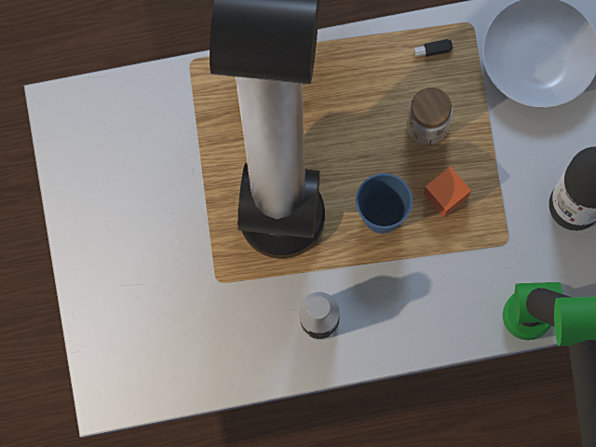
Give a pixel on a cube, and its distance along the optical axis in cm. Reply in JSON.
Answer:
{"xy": [447, 192], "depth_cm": 213.2}

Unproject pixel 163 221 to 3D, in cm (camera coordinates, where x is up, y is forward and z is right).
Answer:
(0.3, 218.2, -19.4)

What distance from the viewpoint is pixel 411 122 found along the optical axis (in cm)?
213.0

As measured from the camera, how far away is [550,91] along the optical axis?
219.6cm

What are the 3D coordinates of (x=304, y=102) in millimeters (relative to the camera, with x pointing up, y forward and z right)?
(176, 2211, 9)

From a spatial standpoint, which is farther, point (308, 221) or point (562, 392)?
point (562, 392)

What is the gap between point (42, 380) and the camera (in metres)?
2.747

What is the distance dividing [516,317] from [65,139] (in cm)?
70.3

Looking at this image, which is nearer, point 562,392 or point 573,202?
point 573,202

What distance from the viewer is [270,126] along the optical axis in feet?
5.584

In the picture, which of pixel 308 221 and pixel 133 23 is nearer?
pixel 308 221

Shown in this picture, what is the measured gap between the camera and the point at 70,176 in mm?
2199

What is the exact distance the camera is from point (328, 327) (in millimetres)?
2050

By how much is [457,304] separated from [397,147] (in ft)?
0.803

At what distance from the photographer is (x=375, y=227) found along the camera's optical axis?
6.833 feet

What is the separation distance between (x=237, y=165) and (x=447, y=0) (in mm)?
845

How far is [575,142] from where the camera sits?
2190mm

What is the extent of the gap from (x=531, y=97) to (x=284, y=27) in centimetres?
76.8

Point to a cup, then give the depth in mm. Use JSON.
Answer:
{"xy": [384, 202], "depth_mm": 2174}
